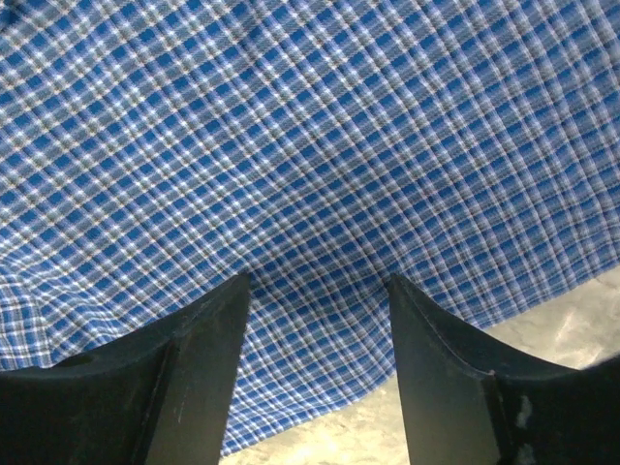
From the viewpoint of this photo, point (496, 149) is 132 mm away.
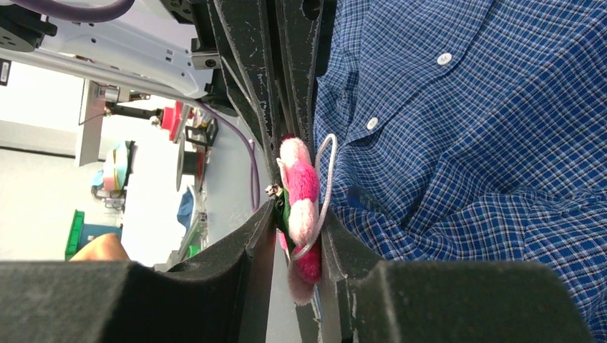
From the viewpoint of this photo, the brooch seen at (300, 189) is 121 mm away.
